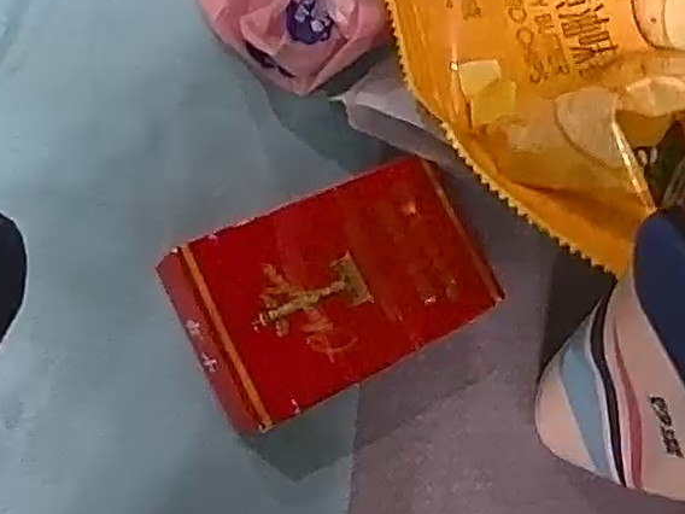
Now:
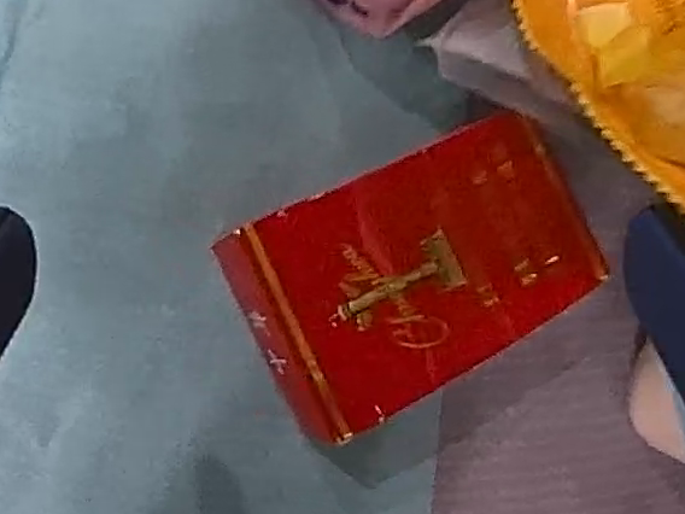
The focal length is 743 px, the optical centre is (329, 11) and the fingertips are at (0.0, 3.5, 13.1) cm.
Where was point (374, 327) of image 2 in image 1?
[290, 333]
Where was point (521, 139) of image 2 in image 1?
[423, 180]
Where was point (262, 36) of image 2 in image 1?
[202, 92]
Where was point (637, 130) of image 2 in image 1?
[497, 161]
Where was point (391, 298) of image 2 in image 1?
[305, 309]
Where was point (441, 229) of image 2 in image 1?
[350, 253]
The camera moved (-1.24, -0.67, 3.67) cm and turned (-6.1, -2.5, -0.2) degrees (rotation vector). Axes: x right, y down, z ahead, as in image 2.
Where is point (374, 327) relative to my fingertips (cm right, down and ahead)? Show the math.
Same point in image 1: (290, 333)
Lens distortion: noticeable, but triangulation still works here
With the camera's turn undone = (290, 333) rotated by (6.1, 2.5, 0.2) degrees = (322, 242)
Parallax in y = 242 - 327 = -85 px
Pixels from centre = 242 - 11 = 231 px
Depth = (focal length × move down - pixels from centre × move ahead) / parallax = (743 × (-0.67) - 231 × 3.67) / (-85) = (-497.81 - 847.77) / (-85) = -1345.58 / (-85) = 15.8 cm
Right of the camera ≈ 1.0 cm
Down from the camera ≈ 7.2 cm
From the fingertips = (right, down, depth) - fingertips = (1.0, 7.2, 15.8) - (0.0, 3.5, 13.1) = (1.0, 3.7, 2.7) cm
Between the fingers? no
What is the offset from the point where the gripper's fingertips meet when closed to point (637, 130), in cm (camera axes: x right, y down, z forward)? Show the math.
Same point in image 1: (497, 161)
Lens distortion: too large to triangulate
Depth ≈ 13.8 cm
Right of the camera ≈ 6.2 cm
Down from the camera ≈ 2.4 cm
From the fingertips = (right, down, depth) - fingertips = (6.2, 2.4, 13.8) - (0.0, 3.5, 13.1) = (6.2, -1.1, 0.7) cm
Between the fingers? no
